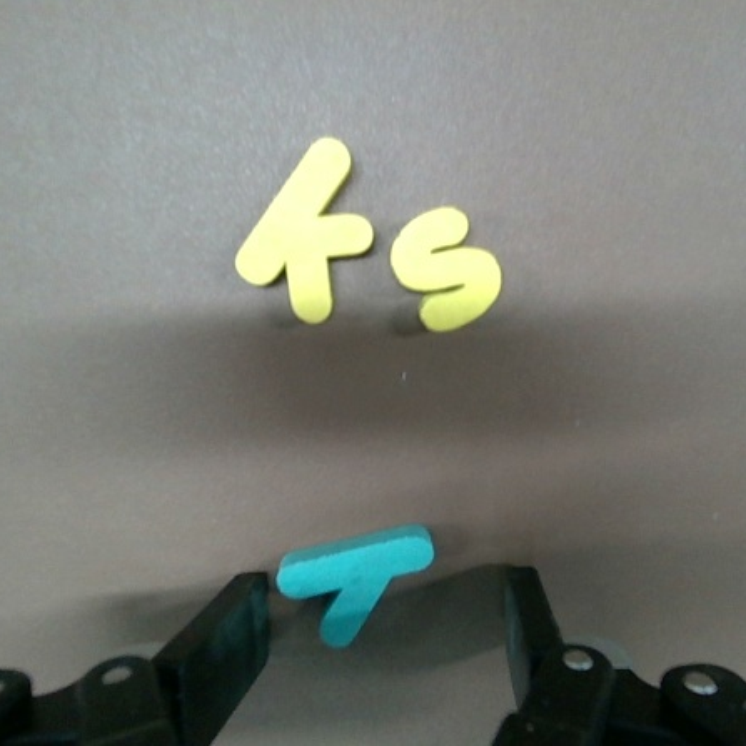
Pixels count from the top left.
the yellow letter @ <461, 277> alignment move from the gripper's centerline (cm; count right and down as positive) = [1.8, -8.0]
